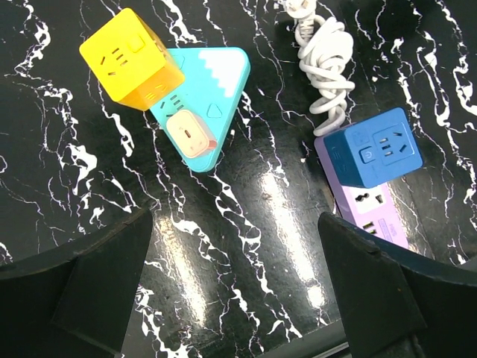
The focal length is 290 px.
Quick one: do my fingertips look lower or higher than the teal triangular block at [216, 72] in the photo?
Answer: The fingertips are lower in the photo.
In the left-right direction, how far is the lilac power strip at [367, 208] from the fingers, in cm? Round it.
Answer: 14cm right, more or less.
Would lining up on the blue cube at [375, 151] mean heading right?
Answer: Yes
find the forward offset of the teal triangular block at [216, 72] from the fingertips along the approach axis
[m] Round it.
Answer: 0.20m in the pointing direction.
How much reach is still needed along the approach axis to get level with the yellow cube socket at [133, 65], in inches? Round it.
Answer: 6in along the approach axis.
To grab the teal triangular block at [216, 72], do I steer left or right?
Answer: Left, I think.
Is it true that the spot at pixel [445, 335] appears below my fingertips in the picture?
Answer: Yes.
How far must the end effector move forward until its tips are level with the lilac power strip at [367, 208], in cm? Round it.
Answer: 11cm from the fingertips.
